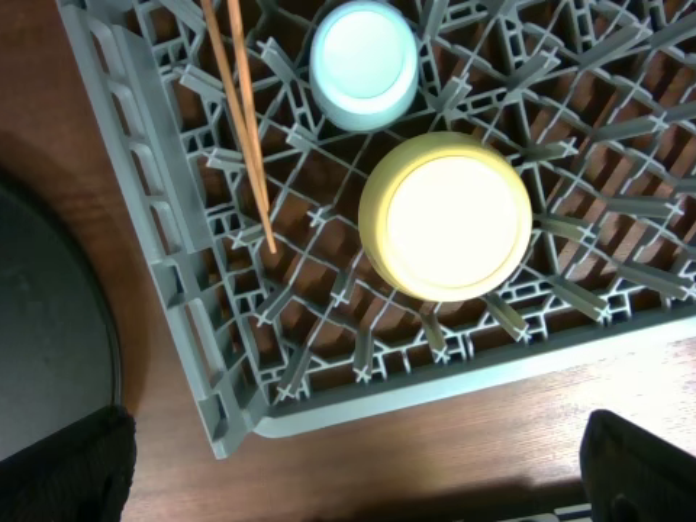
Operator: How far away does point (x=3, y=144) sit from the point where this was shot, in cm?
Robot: 39.7 cm
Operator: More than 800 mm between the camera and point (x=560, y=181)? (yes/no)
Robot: no
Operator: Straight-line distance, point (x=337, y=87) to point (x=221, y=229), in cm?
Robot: 17.6 cm
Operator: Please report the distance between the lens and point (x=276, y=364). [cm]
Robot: 40.1 cm
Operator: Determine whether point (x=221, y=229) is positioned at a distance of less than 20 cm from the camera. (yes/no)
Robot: no
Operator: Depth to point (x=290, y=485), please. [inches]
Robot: 17.0 in
